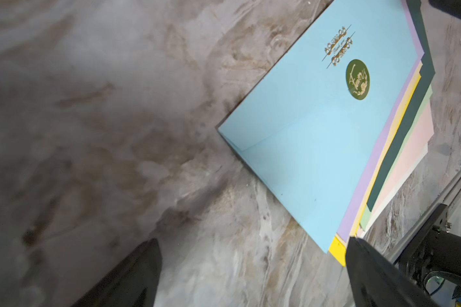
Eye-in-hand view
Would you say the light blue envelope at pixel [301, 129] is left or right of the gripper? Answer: The answer is right.
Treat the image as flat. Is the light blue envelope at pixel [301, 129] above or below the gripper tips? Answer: The light blue envelope at pixel [301, 129] appears above the gripper tips in the image.
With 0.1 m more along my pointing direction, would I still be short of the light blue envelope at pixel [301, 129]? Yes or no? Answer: No
